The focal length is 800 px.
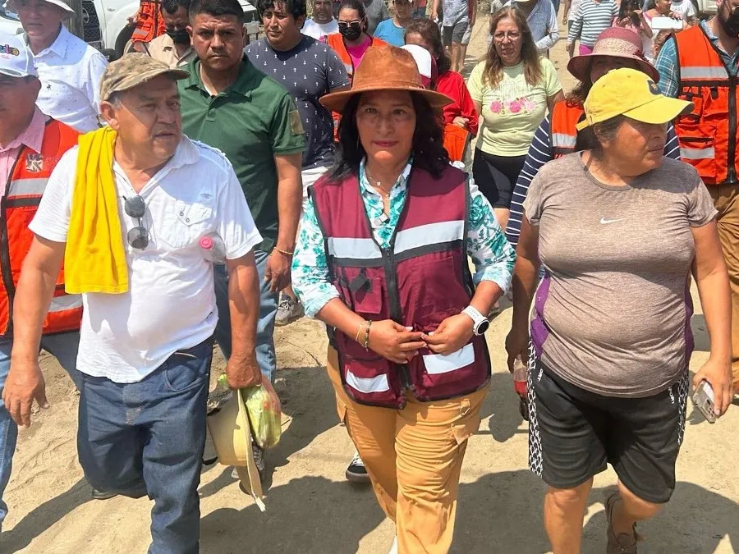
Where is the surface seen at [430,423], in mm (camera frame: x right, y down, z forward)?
(210, 502, 2763)

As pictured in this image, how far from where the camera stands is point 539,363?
112 inches

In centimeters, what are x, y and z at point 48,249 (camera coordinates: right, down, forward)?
(-107, -9, 266)

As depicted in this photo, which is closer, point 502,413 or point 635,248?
point 635,248

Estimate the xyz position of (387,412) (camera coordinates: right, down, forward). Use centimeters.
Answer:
(7, 49, 290)

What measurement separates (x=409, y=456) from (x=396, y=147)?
107 cm

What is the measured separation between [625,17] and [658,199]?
834cm

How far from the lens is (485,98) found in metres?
5.55

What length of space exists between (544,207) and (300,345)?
120 inches

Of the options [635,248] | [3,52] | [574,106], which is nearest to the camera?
[635,248]

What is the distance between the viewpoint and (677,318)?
8.67 ft

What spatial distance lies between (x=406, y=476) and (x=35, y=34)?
326 cm

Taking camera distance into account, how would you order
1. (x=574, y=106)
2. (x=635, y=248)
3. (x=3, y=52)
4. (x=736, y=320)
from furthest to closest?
(x=736, y=320), (x=574, y=106), (x=3, y=52), (x=635, y=248)

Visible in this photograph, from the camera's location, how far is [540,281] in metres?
3.01

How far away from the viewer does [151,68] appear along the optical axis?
2540 mm

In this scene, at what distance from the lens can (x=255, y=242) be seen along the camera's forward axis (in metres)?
2.84

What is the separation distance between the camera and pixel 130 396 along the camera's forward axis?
2727 millimetres

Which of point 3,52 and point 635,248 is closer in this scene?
point 635,248

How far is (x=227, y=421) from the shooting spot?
9.91 feet

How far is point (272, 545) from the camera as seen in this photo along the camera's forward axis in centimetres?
350

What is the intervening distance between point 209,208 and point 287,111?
1300mm

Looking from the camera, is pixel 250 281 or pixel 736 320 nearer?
pixel 250 281

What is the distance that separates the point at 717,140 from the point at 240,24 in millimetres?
2544
